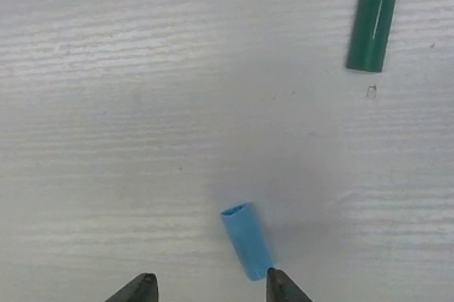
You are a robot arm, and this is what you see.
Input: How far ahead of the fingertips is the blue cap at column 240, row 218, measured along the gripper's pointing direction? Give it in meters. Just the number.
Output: 0.043
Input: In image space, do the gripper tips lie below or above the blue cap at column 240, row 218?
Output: below
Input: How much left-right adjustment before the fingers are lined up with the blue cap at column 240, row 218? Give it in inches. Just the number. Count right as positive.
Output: 0.4
